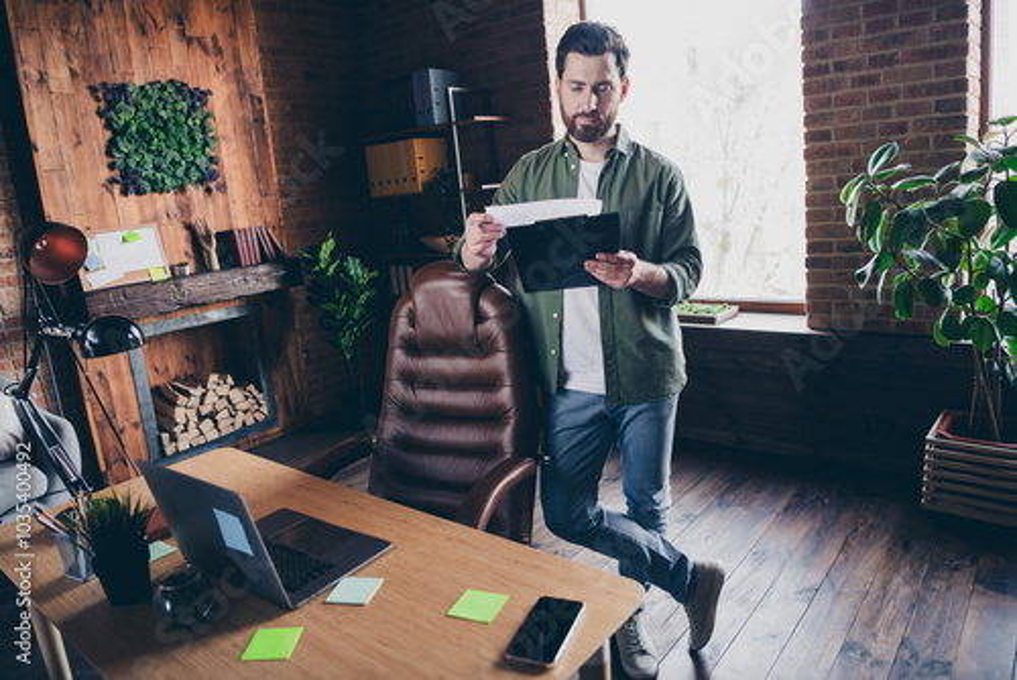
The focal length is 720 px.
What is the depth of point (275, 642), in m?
1.181
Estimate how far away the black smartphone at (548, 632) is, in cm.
113.6
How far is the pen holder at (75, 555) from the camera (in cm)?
147.0
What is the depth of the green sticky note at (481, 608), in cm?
124.0
